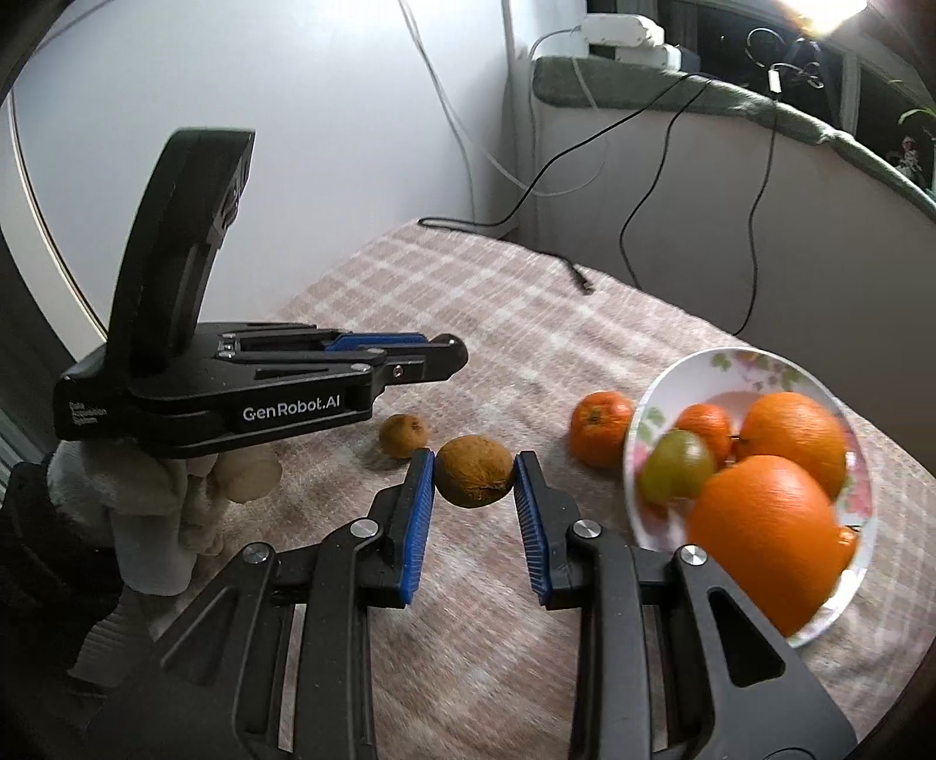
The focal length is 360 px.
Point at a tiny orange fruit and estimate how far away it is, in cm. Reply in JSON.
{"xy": [602, 415], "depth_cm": 16.9}
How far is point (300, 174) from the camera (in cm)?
29.9
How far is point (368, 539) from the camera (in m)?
0.074
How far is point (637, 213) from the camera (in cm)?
46.4
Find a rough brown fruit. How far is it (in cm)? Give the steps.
Position in the image: (472, 465)
Edge pixels: (473, 435), (473, 507)
Size in pixels = 507 − 435 = 72 px
Real size ≈ 2.5 cm
Depth = focal length × real size ÷ size in pixels = 360 × 2.5 ÷ 72 = 12.5 cm
